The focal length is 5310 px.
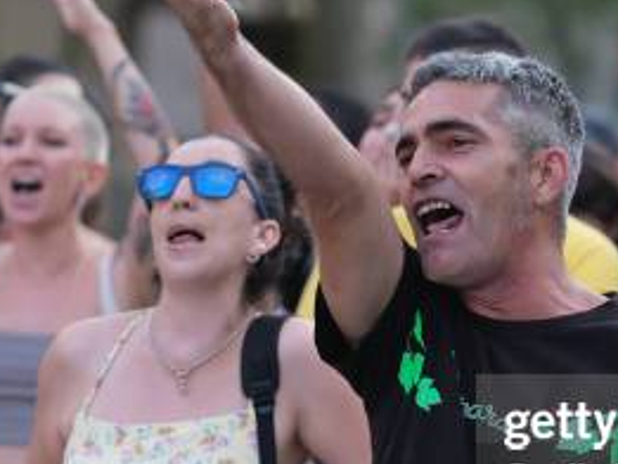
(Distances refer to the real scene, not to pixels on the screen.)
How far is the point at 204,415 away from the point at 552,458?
8.28 feet

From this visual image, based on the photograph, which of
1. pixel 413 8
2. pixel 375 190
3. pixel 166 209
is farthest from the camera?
pixel 413 8

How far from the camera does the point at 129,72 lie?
17542 mm

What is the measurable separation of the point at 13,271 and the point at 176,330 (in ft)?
14.8

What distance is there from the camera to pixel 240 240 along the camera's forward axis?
12361mm

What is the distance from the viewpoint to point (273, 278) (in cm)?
1269

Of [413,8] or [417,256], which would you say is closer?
[417,256]

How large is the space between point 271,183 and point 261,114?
3688 mm

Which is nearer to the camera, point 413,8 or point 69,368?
point 69,368

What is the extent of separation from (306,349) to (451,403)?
2493mm

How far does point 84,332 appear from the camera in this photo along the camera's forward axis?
12.5m

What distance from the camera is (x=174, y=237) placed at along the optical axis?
1232 cm

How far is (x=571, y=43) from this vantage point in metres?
44.6

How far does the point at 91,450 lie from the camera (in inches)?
465

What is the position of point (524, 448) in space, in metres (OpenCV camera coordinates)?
(0.38, 0.38, 9.40)

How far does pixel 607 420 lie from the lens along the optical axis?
957 centimetres

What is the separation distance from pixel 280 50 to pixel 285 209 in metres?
44.1

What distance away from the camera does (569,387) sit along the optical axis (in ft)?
31.1

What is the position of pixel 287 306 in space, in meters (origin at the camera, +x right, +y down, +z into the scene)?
(-0.06, 0.20, 14.51)

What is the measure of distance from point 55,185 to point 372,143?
54.1 inches

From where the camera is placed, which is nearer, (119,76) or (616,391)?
(616,391)

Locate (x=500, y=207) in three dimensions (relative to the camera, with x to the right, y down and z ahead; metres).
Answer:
(0.35, -0.04, 9.60)

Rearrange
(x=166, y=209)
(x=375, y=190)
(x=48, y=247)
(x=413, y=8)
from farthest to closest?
(x=413, y=8), (x=48, y=247), (x=166, y=209), (x=375, y=190)
